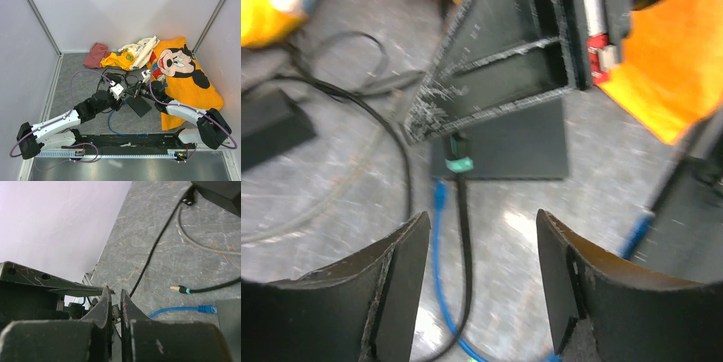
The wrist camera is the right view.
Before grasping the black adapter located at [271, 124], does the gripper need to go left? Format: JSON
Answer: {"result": true}
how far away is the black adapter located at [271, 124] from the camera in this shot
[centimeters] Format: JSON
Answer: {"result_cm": 28.5}
